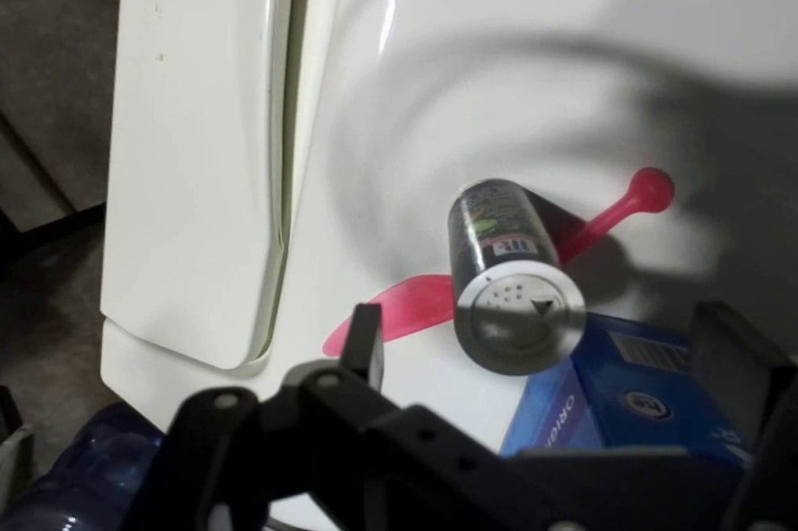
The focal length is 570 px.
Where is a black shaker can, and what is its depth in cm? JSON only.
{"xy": [520, 302], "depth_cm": 17.2}
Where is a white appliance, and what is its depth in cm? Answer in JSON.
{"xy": [555, 77], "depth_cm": 24.0}
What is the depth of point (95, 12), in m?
1.155
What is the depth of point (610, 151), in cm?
24.9
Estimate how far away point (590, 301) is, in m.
0.277
